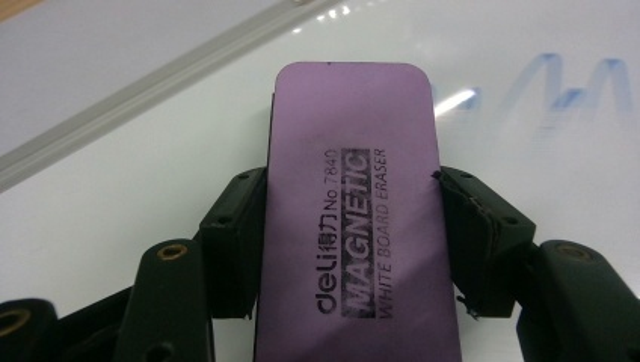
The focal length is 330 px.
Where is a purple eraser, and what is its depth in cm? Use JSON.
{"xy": [356, 305], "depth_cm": 7.5}
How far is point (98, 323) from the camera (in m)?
0.060
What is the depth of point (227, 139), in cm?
13.9
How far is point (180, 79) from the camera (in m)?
0.152
